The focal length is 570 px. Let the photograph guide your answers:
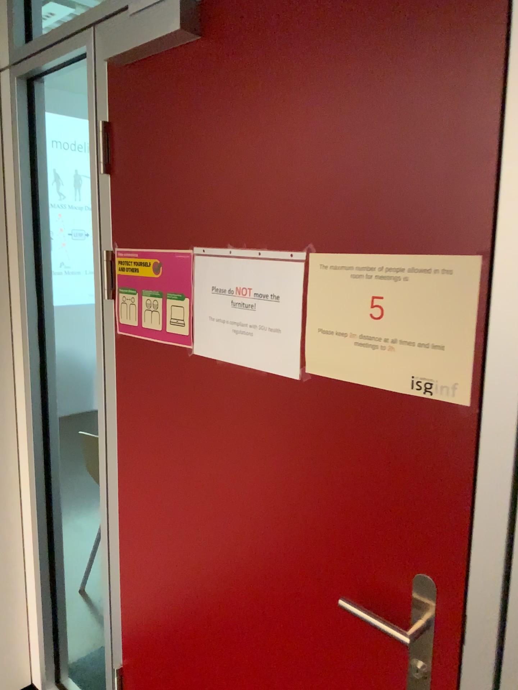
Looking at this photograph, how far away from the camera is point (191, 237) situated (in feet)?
3.91

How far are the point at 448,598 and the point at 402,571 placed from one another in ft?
0.26

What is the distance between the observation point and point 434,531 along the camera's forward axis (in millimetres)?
870

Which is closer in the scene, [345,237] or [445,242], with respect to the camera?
[445,242]

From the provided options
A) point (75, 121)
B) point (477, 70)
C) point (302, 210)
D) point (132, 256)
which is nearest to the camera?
point (477, 70)

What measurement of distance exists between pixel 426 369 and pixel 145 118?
0.84 m

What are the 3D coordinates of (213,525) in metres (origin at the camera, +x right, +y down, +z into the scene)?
(-0.10, 0.41, 1.24)

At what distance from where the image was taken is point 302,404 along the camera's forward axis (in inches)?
40.4

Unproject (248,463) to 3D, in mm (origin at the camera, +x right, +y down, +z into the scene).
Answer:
(-19, 251, 1142)

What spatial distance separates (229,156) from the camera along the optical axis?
110cm

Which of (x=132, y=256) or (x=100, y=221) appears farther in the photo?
(x=100, y=221)

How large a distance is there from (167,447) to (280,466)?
352 millimetres

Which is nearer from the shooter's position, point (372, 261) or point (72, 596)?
point (372, 261)

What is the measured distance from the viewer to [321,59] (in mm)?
927

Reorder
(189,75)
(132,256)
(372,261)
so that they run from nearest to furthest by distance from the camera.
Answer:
(372,261), (189,75), (132,256)

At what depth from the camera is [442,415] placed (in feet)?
2.75

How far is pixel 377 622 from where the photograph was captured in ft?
3.07

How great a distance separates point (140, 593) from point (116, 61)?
1306 millimetres

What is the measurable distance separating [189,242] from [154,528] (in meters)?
0.70

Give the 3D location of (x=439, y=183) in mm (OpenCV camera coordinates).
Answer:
(256, -217, 808)

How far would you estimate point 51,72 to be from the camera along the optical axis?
68.9 inches

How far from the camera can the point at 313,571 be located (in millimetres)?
1051

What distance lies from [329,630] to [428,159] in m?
0.82
